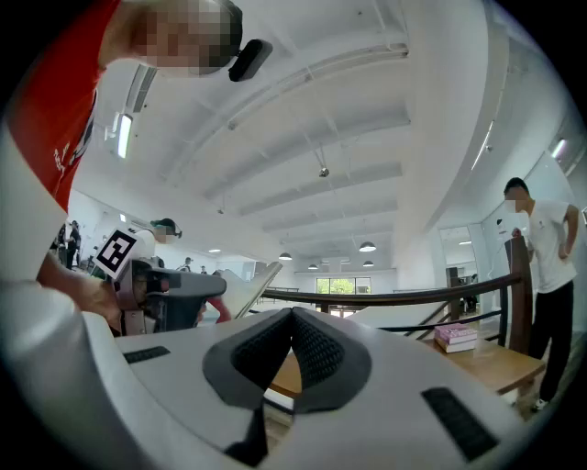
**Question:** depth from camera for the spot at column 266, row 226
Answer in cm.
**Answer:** Approx. 564.0 cm.

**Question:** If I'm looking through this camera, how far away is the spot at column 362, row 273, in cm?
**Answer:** Approx. 602.9 cm.

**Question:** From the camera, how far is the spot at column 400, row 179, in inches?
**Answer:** Approx. 121.9 in.

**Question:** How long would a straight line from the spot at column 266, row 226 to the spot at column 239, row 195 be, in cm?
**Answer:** Approx. 183.0 cm.

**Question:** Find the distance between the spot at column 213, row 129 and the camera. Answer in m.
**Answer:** Approx. 1.930 m.

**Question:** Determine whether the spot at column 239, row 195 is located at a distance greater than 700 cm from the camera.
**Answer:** No.

